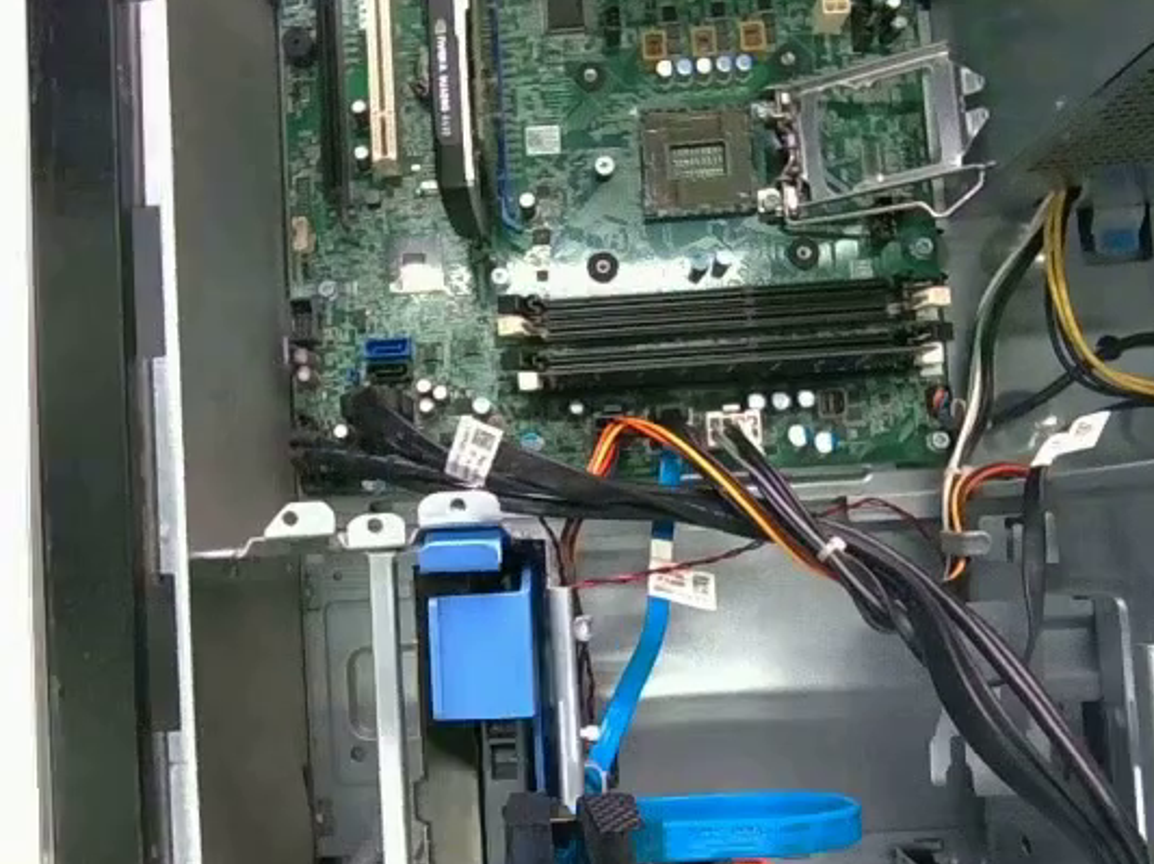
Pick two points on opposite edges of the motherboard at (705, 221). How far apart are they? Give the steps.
True size ≈ 24.4 cm
Endpoints: (289, 221), (936, 221)
Size in pixels = 936 - 289 = 647 px
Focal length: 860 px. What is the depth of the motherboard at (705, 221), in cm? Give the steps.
Depth = focal length × true size / size in pixels = 860 × 24.4 / 647 = 32.4 cm
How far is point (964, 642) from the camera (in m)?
0.236
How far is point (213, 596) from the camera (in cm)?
24.7
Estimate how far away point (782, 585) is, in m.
0.336
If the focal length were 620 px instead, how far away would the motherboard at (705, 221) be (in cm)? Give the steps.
Depth = focal length × true size / size in pixels = 620 × 24.4 / 647 = 23.4 cm
